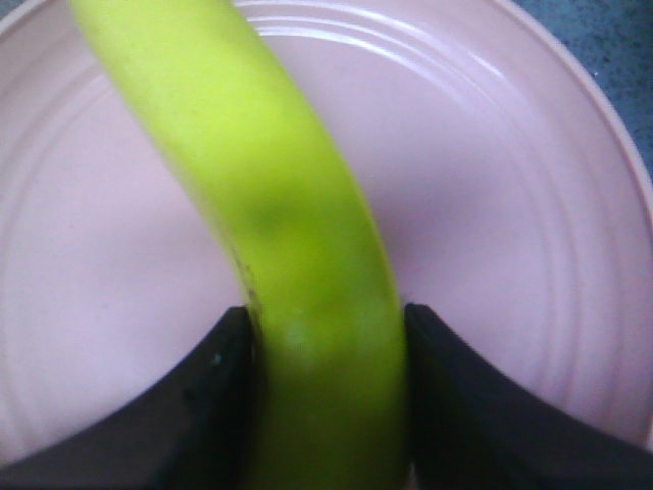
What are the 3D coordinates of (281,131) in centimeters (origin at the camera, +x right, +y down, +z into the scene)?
(-1.0, -2.1, 11.4)

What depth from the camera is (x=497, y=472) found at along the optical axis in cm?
6.7

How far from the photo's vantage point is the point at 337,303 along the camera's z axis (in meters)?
0.11

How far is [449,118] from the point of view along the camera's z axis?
16.0 centimetres

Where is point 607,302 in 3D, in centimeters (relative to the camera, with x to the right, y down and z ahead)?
(7.9, 2.2, 14.3)

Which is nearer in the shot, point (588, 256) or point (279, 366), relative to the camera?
point (279, 366)

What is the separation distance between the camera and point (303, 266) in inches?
4.26

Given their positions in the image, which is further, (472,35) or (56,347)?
(472,35)

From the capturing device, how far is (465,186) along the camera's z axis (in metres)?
0.15

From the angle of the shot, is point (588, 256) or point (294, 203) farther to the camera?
point (588, 256)

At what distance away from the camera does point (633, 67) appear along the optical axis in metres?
0.17

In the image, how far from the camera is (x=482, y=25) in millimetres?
159

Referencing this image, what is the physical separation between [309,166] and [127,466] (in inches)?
2.78

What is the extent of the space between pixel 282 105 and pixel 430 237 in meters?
0.06

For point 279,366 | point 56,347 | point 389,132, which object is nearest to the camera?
point 279,366

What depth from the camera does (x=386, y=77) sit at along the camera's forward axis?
16.4 centimetres

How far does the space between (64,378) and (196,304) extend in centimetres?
3.8

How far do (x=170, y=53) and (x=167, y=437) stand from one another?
0.08 metres

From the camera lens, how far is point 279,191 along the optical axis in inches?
4.35

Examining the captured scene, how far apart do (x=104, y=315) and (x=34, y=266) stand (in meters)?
0.02

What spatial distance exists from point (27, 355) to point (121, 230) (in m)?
0.04

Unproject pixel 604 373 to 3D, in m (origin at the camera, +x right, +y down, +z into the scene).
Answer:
(0.076, 0.041, 0.139)

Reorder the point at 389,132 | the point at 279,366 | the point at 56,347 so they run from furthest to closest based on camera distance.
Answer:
the point at 389,132 → the point at 56,347 → the point at 279,366
